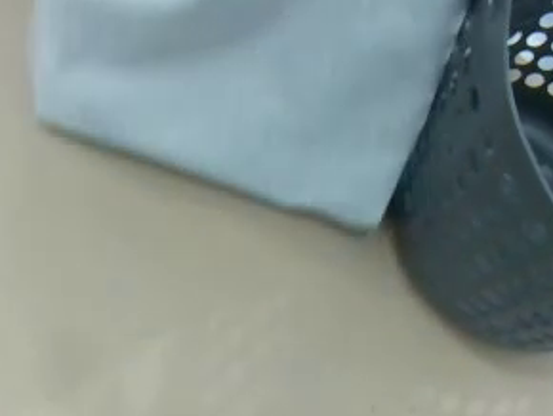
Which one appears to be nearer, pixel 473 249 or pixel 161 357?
pixel 473 249

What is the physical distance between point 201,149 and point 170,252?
6.8cm

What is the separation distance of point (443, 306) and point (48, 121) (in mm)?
288

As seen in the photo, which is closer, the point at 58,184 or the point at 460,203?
the point at 460,203

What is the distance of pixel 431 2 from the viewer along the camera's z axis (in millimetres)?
345

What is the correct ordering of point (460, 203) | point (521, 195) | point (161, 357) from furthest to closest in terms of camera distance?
point (161, 357)
point (460, 203)
point (521, 195)

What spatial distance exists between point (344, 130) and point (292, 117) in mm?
32

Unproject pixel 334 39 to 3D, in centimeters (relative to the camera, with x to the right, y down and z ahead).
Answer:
(3.1, -9.2, 36.7)

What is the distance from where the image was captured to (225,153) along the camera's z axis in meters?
0.435

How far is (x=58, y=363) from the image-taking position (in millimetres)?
397

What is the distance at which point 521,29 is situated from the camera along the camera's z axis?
1.438 feet

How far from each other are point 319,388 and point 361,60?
0.658 ft

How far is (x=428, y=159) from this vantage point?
0.387 metres

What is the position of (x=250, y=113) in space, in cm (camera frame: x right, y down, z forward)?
(-1.5, -5.7, 41.4)

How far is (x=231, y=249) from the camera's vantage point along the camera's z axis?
0.443 metres

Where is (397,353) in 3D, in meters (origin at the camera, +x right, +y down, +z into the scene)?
(0.079, 0.094, 0.438)

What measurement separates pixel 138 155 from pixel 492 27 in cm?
24.9

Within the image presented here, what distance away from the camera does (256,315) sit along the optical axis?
0.431m

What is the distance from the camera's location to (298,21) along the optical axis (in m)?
0.364

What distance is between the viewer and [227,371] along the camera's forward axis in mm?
415

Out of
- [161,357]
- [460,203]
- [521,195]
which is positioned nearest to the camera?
[521,195]

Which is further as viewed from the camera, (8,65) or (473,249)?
(8,65)

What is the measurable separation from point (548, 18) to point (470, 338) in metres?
0.224
